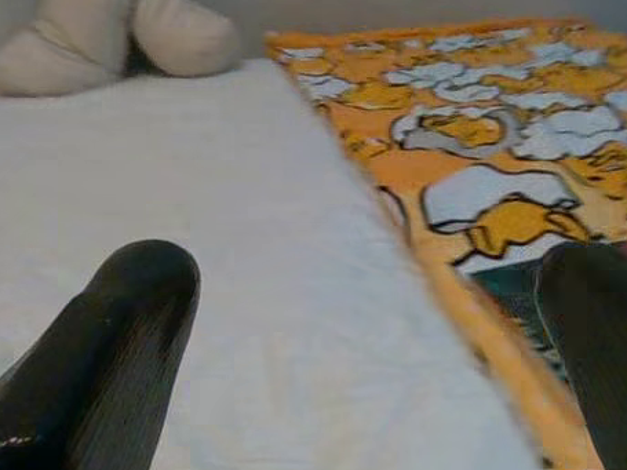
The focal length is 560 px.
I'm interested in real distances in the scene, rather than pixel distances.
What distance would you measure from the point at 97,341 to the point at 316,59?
105.0 centimetres

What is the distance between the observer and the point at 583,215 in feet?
1.51

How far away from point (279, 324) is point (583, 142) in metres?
0.43

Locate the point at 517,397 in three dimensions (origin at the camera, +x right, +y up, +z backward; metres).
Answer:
(0.114, -0.091, -0.312)

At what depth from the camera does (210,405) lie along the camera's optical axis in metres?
0.34

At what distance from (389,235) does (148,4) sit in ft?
2.45

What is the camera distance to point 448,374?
343 millimetres

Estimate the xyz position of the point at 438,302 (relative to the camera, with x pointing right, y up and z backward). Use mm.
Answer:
(90, -48, -402)

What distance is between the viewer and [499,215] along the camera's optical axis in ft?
1.55

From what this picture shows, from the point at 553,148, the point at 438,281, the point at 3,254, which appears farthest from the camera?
the point at 553,148

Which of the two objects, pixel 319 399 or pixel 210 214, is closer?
pixel 319 399

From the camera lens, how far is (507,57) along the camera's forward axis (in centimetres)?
99.9

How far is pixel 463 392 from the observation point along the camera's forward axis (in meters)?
0.33

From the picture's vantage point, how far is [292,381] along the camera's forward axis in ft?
1.15

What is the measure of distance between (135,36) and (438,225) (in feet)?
2.60

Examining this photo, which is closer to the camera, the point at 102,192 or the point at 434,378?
the point at 434,378

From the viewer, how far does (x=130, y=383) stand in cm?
7.3

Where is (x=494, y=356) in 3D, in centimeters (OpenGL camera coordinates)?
(11.0, -7.4, -34.0)

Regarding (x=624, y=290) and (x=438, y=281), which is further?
(x=438, y=281)

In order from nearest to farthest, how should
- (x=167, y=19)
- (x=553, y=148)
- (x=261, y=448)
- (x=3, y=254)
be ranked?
(x=261, y=448) → (x=3, y=254) → (x=553, y=148) → (x=167, y=19)

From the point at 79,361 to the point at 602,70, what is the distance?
39.20 inches

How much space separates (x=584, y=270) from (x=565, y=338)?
0.01 m

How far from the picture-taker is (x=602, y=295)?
0.272 feet
